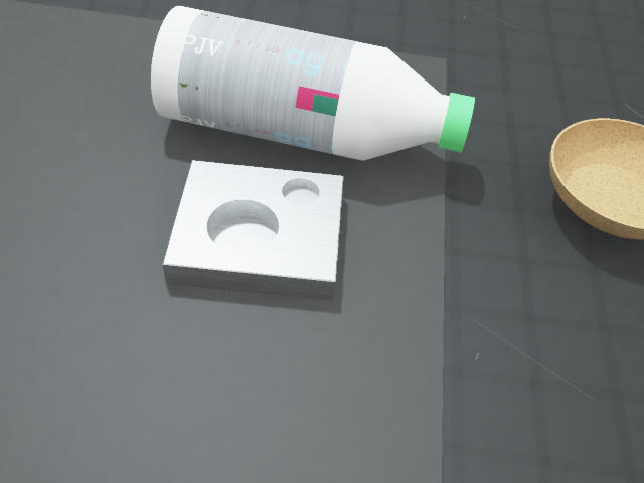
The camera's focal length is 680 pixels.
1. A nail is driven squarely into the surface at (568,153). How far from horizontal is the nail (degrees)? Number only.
41
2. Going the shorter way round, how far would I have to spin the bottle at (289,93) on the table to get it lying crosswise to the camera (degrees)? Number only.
14
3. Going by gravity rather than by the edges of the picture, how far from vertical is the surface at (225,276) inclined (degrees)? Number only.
0
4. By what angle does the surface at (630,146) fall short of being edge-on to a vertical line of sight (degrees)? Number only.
37
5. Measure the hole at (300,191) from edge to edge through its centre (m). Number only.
0.02
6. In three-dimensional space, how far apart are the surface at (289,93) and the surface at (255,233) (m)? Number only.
0.07
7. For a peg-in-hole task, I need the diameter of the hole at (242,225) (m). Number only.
0.03
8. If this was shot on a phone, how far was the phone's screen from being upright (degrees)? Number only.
50
